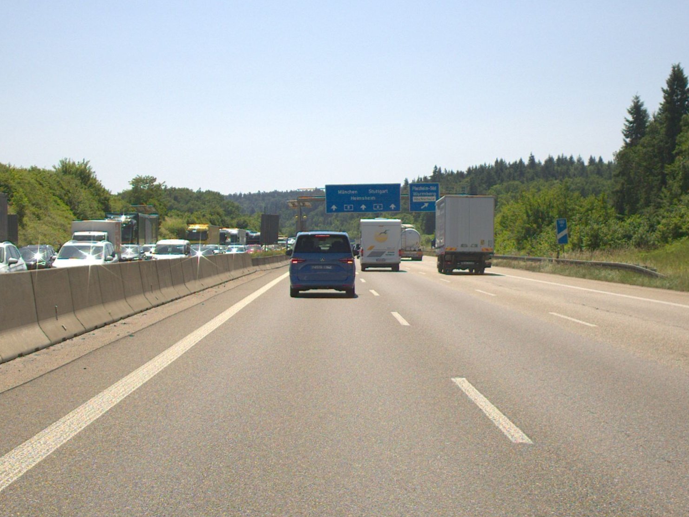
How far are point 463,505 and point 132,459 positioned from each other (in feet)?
9.65

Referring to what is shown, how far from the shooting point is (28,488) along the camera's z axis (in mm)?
9828

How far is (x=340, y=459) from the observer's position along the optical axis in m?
11.3

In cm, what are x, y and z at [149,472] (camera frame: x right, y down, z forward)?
(-130, 141, 1057)

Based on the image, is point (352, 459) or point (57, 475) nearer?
point (57, 475)

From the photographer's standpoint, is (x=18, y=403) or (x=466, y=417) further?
(x=18, y=403)

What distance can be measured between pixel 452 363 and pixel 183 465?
953 centimetres

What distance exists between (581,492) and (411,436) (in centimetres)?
292

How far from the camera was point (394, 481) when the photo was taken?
33.3 ft

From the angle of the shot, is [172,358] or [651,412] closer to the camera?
[651,412]

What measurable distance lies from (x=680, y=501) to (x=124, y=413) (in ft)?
20.0

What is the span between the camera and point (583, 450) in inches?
465

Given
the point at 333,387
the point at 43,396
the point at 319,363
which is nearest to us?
the point at 43,396

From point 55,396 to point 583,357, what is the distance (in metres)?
8.05

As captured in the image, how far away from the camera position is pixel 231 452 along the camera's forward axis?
11.5 metres

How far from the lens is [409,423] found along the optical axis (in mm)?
13499

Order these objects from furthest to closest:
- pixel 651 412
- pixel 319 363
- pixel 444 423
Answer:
1. pixel 319 363
2. pixel 651 412
3. pixel 444 423

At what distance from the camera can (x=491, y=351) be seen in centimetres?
2239

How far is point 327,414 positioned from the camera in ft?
46.4

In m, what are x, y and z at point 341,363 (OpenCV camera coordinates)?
(-0.04, 1.31, 20.01)

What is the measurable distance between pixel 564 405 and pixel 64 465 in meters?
5.87

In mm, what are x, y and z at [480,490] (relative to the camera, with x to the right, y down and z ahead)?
(840, 1419, 9849)

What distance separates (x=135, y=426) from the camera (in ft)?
43.3
